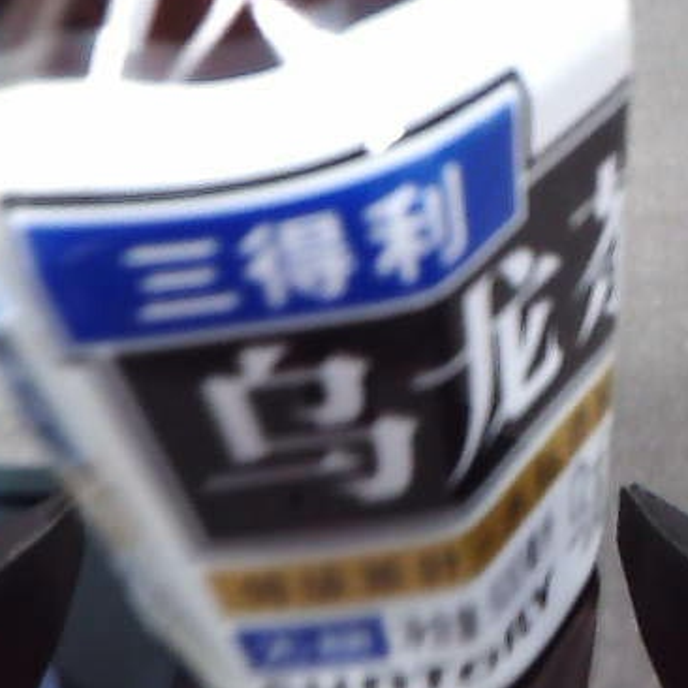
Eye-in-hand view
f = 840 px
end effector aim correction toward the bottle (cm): 0.7 to the left and 6.3 up
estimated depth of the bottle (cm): 5.4
